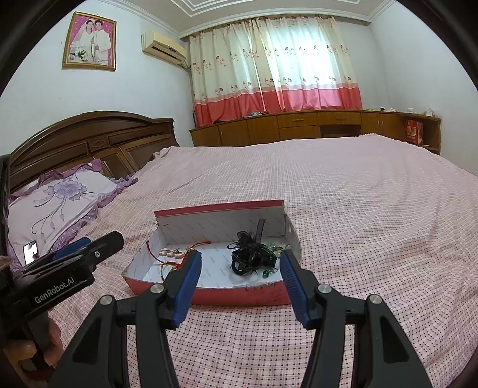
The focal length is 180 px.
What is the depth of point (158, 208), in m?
0.587
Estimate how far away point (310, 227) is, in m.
0.352
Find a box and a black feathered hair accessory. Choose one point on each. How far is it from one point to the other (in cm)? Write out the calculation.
Box: at (239, 294), depth ≈ 20.5 cm
Black feathered hair accessory: at (251, 254), depth ≈ 26.8 cm
Offset in the image plane ≈ 4.0 cm
Depth offset = 26.8 − 20.5 = 6.3 cm
Total distance = √(offset in the image plane² + depth offset²) = √(4.0² + 6.3²) = 7.5 cm
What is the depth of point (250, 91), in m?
2.069
